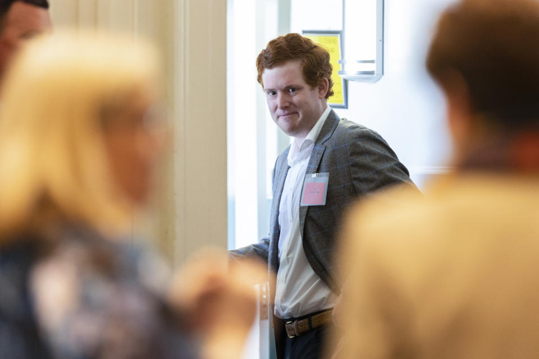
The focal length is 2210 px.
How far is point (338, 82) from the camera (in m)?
6.831
